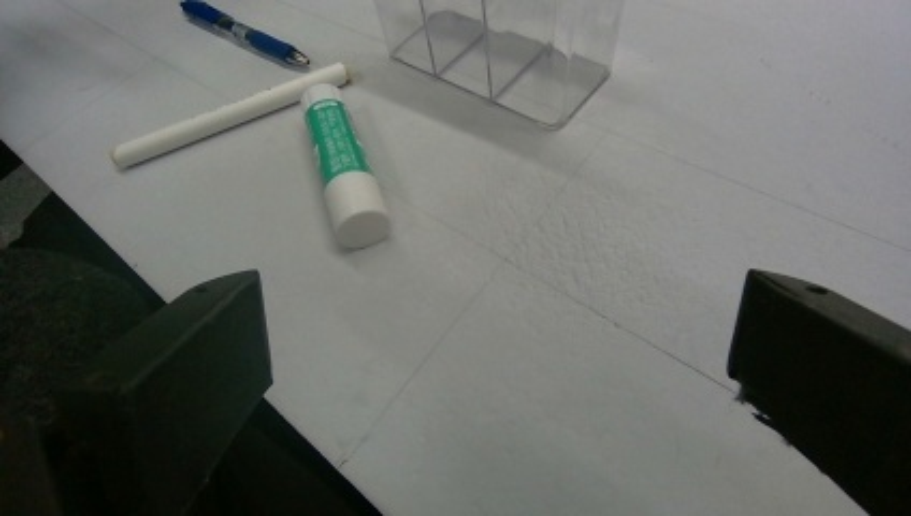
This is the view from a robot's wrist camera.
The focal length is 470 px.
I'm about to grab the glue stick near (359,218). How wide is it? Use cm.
2.1 centimeters
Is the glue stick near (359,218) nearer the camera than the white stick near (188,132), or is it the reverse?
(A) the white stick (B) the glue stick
(B) the glue stick
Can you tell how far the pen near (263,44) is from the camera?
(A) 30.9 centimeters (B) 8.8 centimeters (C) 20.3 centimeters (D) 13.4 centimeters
(A) 30.9 centimeters
